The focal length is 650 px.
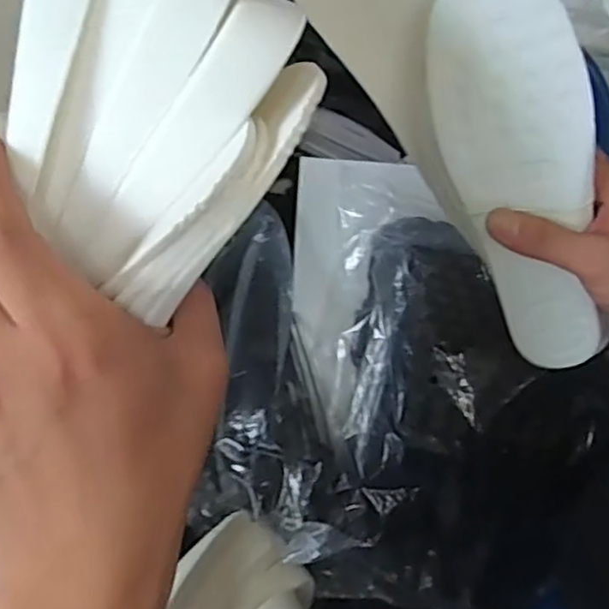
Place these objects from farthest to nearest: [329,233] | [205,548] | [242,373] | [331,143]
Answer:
1. [331,143]
2. [329,233]
3. [242,373]
4. [205,548]

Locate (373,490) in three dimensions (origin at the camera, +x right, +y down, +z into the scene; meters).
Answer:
(0.059, 0.148, 0.543)

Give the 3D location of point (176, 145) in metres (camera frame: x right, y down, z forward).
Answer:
(-0.045, -0.059, 0.242)

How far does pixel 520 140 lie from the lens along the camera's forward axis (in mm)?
320

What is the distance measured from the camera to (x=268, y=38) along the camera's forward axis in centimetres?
22.8

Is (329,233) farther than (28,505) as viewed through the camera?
Yes

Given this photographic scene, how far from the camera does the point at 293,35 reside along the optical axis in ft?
0.749

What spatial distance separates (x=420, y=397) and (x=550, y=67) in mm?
294

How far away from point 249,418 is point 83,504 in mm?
289

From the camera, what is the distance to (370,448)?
544 mm

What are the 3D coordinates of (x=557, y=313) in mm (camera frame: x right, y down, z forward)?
(151, 5, 371)

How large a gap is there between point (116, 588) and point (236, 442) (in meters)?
0.280

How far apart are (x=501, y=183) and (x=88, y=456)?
233mm

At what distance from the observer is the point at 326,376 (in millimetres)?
586

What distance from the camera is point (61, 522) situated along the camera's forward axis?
24.0 centimetres

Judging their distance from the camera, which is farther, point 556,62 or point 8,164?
point 556,62

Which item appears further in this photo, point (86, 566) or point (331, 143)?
point (331, 143)

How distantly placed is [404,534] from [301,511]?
9.9cm

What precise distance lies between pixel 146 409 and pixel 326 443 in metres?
0.341

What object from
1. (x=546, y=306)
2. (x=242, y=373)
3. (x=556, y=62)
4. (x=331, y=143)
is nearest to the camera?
(x=556, y=62)

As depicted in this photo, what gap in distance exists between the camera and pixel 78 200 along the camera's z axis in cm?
25.5

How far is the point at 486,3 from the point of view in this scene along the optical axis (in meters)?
0.289

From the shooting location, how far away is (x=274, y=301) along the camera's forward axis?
59.5 cm
